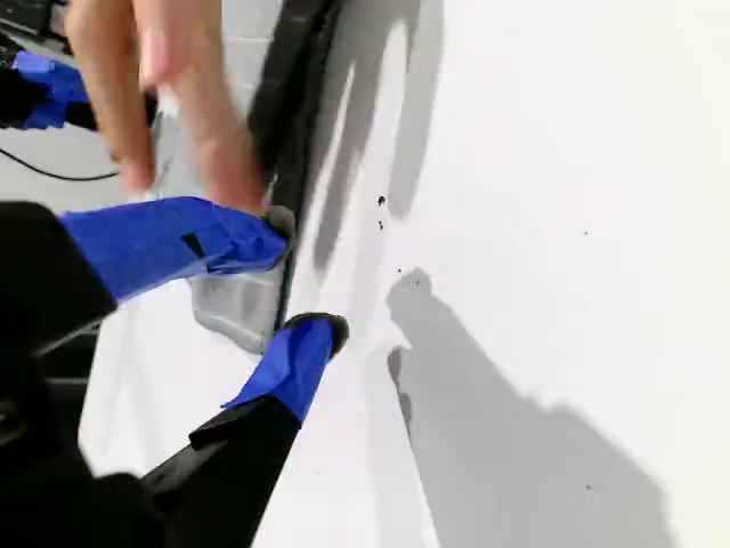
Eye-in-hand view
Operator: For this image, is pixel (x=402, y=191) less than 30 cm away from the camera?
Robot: Yes.
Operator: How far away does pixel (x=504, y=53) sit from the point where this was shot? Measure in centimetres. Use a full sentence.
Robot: The distance between the lens and pixel (x=504, y=53) is 13.4 cm.
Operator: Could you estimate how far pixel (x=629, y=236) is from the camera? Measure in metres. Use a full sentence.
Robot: Pixel (x=629, y=236) appears at a camera distance of 0.101 m.
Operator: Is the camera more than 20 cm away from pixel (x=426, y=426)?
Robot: No.
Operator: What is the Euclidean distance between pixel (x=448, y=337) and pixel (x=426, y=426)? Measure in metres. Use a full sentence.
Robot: As the crow flies, pixel (x=448, y=337) to pixel (x=426, y=426) is 0.025 m.
